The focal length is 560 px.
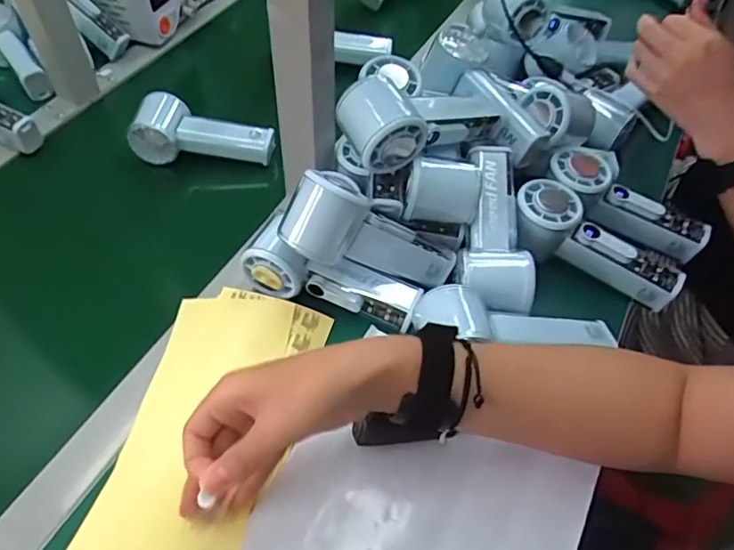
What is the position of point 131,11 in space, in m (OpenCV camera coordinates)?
(-0.303, -0.340, 0.702)

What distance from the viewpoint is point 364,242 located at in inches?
18.19

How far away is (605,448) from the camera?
0.372m

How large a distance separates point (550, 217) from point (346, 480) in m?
0.283

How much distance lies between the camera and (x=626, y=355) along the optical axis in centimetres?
37.7

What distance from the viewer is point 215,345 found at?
44.6 centimetres

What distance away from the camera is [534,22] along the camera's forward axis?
663 mm

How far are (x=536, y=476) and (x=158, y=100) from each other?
20.00 inches

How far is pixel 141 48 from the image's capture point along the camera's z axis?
2.342 ft

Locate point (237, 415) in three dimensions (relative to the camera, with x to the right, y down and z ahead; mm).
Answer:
(-79, 85, 337)

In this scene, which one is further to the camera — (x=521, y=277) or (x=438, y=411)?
(x=521, y=277)

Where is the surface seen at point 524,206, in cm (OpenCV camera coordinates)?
(13.8, -6.1, 50.5)

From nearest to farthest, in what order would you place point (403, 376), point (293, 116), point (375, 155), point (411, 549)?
point (403, 376) → point (411, 549) → point (375, 155) → point (293, 116)

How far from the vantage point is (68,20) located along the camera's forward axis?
0.590 metres

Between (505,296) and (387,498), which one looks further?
(505,296)

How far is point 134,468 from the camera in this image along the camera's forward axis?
39.2cm

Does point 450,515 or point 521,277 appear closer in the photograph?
point 450,515

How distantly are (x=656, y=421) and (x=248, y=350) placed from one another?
293 mm

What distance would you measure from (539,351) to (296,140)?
0.287 meters

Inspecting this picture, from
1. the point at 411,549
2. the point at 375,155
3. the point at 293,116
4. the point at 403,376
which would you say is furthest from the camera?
the point at 293,116

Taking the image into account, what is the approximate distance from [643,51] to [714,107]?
0.083 m

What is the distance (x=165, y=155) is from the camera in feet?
1.943

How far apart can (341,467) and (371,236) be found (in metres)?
0.182
